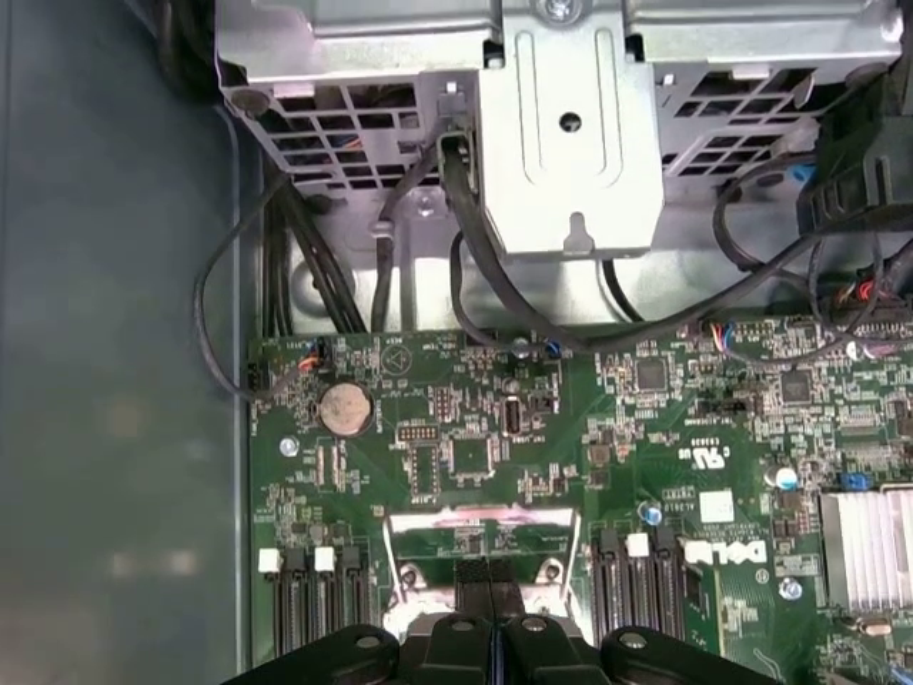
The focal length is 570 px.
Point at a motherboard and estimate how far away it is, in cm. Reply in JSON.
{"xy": [689, 493], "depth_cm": 22.3}
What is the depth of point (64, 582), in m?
0.123
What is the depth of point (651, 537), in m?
0.211
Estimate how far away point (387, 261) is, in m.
0.247
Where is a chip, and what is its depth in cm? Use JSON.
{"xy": [651, 370], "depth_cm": 22.8}
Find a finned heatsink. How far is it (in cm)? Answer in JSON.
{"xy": [866, 524], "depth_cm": 21.3}
